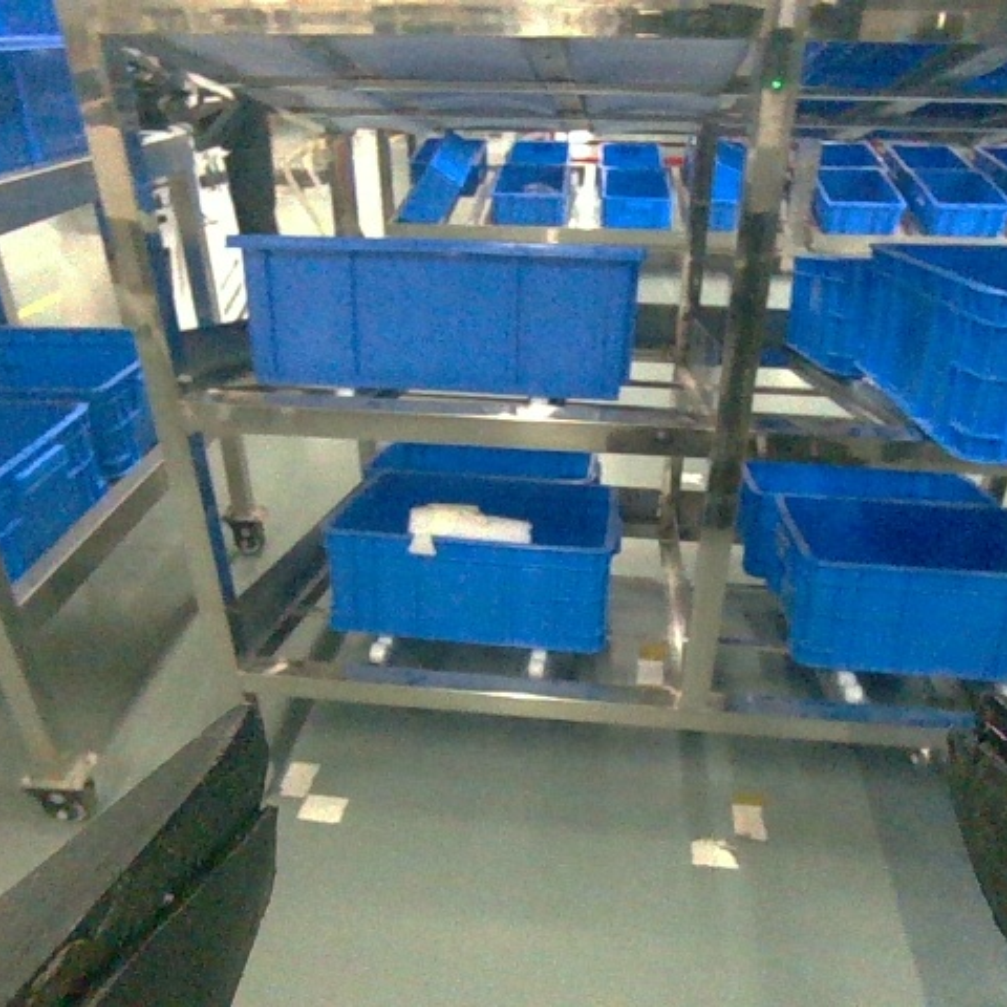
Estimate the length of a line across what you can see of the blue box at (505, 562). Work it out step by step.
Real size: about 40.3 cm
Edge pixels: (329, 547), (609, 571)
Apparent size = sqrt((609 - 329)^2 + (571 - 547)^2) = 281 px
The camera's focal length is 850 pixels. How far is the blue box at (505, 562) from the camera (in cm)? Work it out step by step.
Depth = focal length * real size / apparent size = 850 * 40.3 / 281 = 121.9 cm
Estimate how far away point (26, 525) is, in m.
1.189
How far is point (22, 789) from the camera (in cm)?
135.5
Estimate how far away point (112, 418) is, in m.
1.423
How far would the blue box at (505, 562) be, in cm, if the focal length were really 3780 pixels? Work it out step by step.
Depth = focal length * real size / apparent size = 3780 * 40.3 / 281 = 542.1 cm
